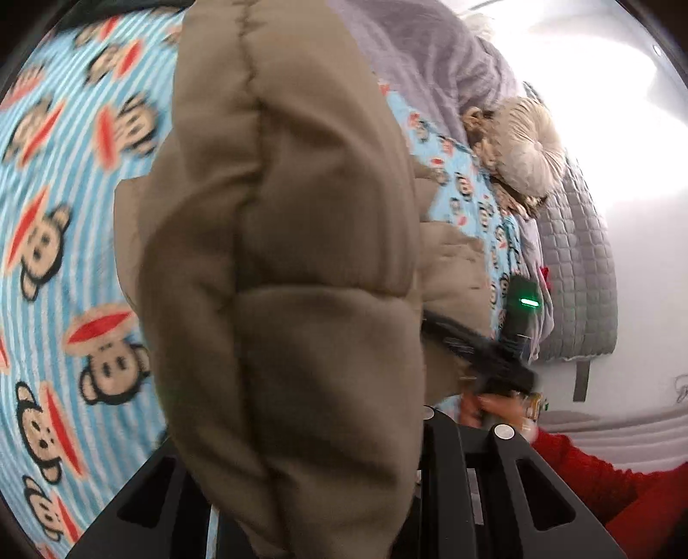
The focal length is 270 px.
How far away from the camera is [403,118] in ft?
1.590

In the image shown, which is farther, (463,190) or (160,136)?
(463,190)

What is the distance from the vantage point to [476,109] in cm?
67.4

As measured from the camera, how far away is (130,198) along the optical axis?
13.0cm

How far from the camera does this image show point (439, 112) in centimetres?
63.0

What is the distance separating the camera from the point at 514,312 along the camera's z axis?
0.215 m

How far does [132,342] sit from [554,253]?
1.454m

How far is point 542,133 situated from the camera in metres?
0.627

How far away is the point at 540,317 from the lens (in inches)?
34.24

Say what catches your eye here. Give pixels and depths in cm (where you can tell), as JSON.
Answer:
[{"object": "red sleeve", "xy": [602, 477]}, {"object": "grey quilted cover", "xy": [576, 267]}, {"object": "round beige cushion", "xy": [529, 145], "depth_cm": 64.7}, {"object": "sheet", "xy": [64, 214]}, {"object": "jacket", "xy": [280, 257], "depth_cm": 5.0}]

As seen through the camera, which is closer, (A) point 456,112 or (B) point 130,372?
(B) point 130,372

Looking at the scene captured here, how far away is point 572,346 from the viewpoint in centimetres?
99.4

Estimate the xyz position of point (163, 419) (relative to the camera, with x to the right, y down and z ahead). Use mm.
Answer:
(-147, 101, 159)

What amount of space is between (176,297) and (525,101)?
1073mm

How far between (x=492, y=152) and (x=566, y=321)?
2.999 feet

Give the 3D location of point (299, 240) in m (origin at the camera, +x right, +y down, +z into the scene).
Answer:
(-0.009, -0.010, 0.050)

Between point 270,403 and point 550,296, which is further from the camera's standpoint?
point 550,296

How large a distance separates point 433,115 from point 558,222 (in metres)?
0.887
